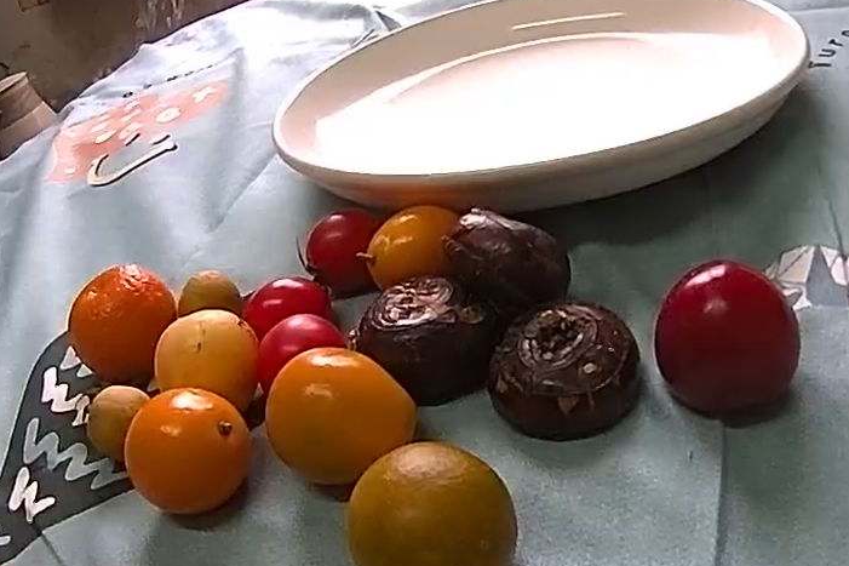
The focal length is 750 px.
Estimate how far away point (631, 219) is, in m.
0.264
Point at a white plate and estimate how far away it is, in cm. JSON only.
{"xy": [597, 90], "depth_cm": 34.4}
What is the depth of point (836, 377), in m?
0.183
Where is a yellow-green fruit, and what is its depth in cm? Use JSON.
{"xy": [113, 407], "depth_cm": 23.0}
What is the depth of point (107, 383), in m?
0.276
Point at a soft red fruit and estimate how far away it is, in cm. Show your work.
Position in the image: (724, 325)
Opposite edges: (715, 262), (737, 410)
Span in pixels = sqrt((737 - 715)^2 + (410 - 262)^2) = 150 px
Real span: about 3.8 cm
Depth = focal length * real span / span in pixels = 750 * 3.8 / 150 = 19.0 cm
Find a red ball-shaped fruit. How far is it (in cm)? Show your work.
Position in the image: (342, 238)
Opposite edges: (334, 293), (343, 211)
Span in pixels = sqrt((343 - 334)^2 + (293 - 211)^2) = 82 px
Real span: about 3.1 cm
Depth = focal length * real span / span in pixels = 750 * 3.1 / 82 = 28.4 cm
